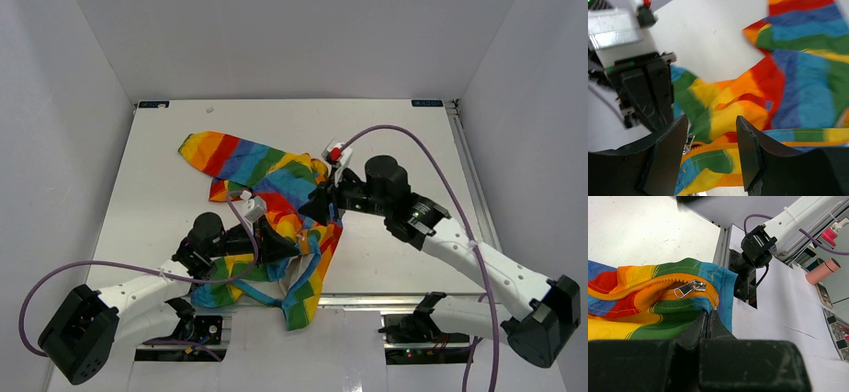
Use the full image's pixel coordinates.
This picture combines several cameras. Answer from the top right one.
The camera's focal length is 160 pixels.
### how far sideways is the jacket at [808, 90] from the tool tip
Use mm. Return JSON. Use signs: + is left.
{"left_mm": -184}

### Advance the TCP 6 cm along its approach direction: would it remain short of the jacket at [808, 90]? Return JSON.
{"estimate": true}

